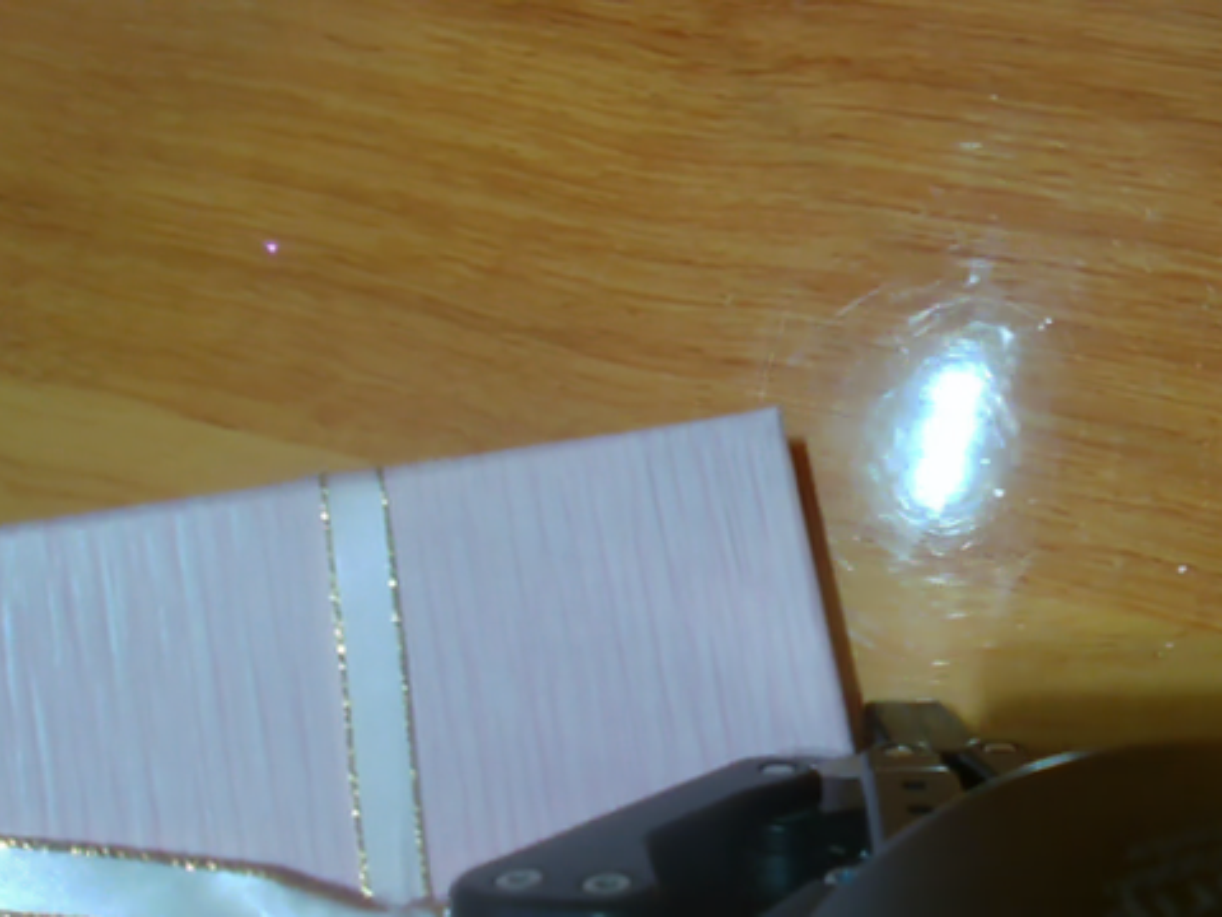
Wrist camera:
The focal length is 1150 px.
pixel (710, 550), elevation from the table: 49 millimeters
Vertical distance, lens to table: 243 millimeters
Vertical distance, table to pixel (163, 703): 66 millimeters
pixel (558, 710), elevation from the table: 56 millimeters
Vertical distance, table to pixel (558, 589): 55 millimeters
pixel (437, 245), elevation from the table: 0 millimeters
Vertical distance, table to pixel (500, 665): 57 millimeters
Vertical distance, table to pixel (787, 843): 115 millimeters
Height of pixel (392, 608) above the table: 59 millimeters
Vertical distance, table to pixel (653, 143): 0 millimeters
